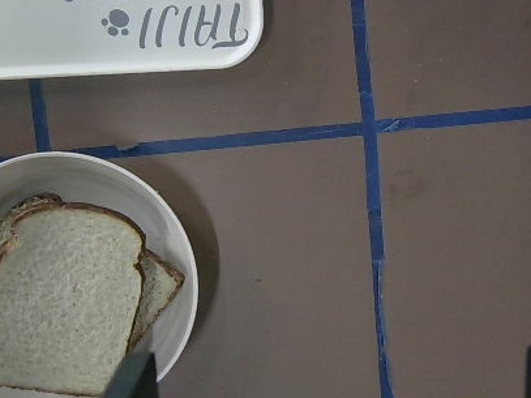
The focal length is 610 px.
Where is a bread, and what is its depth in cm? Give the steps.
Position in the image: (56, 317)
Edges: (40, 389), (83, 205)
Apparent size = √((83 - 40)² + (389 - 205)²) = 189 px
Physical size ≈ 13.4 cm
Distance = focal length · physical size / apparent size = 610 · 13.4 / 189 = 43.2 cm
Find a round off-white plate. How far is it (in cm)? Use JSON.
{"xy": [78, 178], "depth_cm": 45.2}
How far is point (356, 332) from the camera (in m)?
0.47
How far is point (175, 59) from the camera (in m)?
0.45
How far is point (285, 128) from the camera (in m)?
0.46
